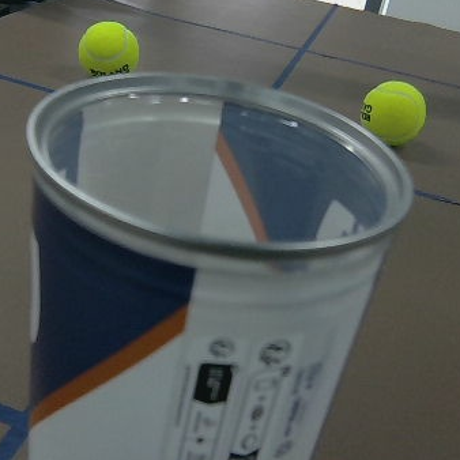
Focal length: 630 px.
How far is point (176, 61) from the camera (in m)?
0.839
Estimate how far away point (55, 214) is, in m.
0.112
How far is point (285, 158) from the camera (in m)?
0.158
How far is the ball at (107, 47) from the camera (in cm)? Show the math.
True span ≈ 6.6 cm
Endpoints: (79, 51), (137, 44)
Apparent span = √((137 − 79)² + (51 − 44)²) = 58 px
Distance = focal length × true span / apparent span = 630 × 6.6 / 58 = 71.7 cm
